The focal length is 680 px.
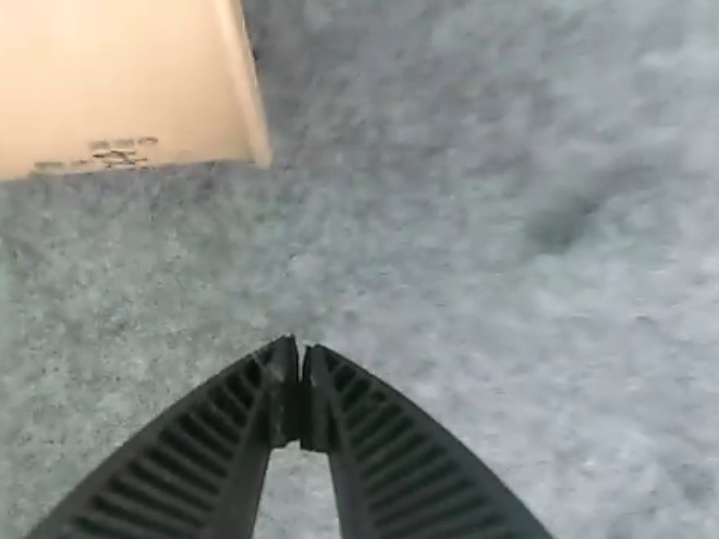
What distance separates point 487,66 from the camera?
0.204 meters

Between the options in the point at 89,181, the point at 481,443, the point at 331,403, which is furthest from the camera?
the point at 481,443

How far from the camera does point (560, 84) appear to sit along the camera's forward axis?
210 millimetres

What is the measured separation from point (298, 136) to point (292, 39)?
2.7 centimetres

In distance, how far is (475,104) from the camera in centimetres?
20.4

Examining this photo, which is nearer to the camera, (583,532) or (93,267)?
(93,267)

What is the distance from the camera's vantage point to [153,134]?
0.131m

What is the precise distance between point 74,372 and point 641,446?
0.598 feet

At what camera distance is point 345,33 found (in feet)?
0.631

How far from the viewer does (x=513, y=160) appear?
210 mm

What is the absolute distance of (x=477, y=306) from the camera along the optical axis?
0.703 feet

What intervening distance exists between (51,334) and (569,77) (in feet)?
0.556

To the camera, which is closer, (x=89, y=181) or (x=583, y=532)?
(x=89, y=181)

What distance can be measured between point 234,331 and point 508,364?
0.087 metres

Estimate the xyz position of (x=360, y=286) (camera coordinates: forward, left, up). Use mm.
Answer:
(205, 0, -5)

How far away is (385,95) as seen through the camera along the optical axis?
0.198 metres

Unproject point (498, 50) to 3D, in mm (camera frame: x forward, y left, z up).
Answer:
(203, -41, 66)

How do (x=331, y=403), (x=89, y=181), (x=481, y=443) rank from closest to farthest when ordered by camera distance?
(x=331, y=403), (x=89, y=181), (x=481, y=443)

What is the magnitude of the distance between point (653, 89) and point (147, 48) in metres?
0.165

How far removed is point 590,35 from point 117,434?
18.4cm

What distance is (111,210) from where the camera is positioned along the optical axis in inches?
7.27

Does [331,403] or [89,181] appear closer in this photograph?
[331,403]

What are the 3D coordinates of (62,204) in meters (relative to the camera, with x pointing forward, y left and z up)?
(0.181, 0.080, 0.018)
